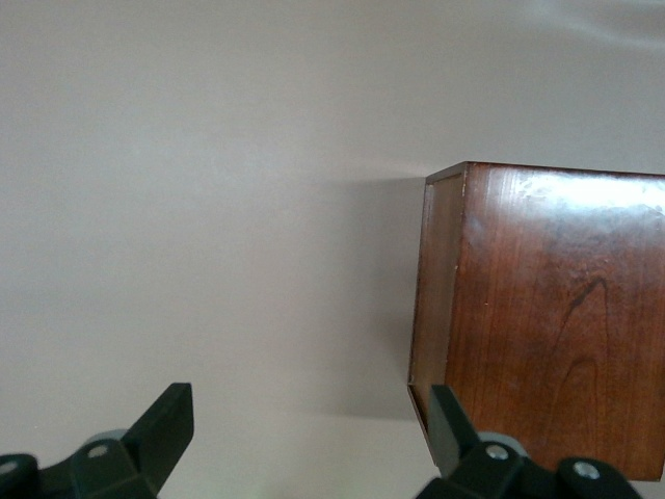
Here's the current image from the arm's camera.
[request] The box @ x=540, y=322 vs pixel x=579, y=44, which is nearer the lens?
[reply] The box @ x=540, y=322 is closer to the camera.
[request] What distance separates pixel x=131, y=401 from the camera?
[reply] Estimated at 26.9 in.
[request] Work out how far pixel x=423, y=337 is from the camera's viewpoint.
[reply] Maybe 22.8 in.
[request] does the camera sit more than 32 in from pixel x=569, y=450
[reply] No
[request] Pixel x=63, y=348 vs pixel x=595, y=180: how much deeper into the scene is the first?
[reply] That's about 9.9 in.
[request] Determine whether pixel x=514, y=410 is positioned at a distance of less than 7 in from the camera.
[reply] No
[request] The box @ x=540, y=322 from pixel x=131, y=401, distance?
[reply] Just about 25.5 in.
